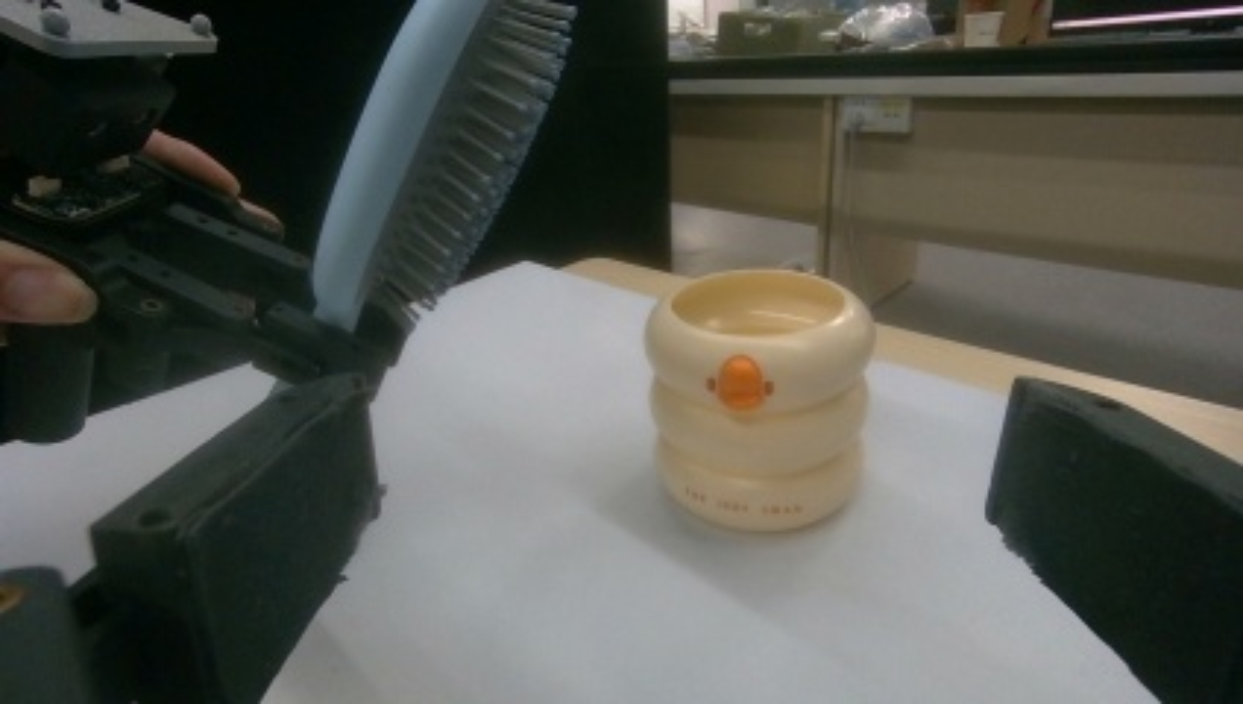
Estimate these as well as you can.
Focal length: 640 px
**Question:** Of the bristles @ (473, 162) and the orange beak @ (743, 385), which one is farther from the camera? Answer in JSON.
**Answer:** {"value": "orange beak"}

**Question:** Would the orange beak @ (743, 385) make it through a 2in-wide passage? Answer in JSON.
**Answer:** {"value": true}

